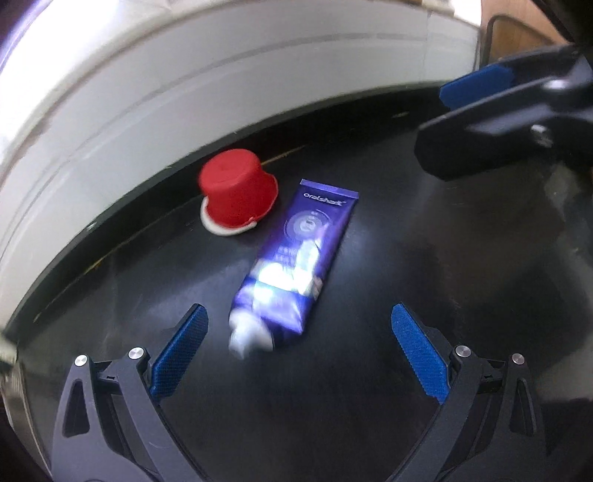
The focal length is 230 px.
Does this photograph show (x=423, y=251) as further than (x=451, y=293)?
Yes

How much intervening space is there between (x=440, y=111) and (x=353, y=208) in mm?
265

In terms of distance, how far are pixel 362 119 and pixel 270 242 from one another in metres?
0.192

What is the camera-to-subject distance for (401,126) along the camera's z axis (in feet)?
0.795

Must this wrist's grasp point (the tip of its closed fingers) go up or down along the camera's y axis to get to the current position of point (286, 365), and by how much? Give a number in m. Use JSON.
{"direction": "down", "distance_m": 0.044}

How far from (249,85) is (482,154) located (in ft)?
0.653

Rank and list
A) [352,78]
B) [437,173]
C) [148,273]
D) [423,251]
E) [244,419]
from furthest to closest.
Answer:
[352,78]
[148,273]
[423,251]
[244,419]
[437,173]

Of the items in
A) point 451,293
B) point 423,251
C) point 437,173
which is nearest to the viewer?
point 437,173

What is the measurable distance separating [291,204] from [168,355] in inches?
5.85

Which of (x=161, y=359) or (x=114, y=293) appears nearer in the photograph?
(x=161, y=359)

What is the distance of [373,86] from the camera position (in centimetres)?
22.4

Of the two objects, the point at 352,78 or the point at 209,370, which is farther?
the point at 352,78

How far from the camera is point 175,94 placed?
5.64 inches

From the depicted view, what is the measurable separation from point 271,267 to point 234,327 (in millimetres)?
49

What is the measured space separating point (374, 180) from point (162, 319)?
0.729 feet

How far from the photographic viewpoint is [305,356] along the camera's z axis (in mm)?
131

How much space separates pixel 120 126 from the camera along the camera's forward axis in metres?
0.134

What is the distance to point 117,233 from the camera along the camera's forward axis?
19.1 centimetres

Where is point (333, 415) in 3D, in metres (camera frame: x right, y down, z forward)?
(0.022, 0.107, 0.108)

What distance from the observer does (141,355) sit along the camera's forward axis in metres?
0.062

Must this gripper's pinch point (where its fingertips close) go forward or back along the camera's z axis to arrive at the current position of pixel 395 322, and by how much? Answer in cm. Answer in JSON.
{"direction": "back", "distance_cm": 2.2}

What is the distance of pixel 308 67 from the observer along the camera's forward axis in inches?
7.02

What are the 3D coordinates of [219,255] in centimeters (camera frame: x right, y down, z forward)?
(-6.3, 1.2, 17.8)

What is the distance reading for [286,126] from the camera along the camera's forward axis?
0.208 m

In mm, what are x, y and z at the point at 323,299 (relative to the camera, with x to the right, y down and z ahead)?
(18, 40, 149)

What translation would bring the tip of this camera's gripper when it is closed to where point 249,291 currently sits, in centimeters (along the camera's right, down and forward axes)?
(-3.2, -0.1, 1.6)

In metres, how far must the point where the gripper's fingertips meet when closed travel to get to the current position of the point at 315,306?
0.023
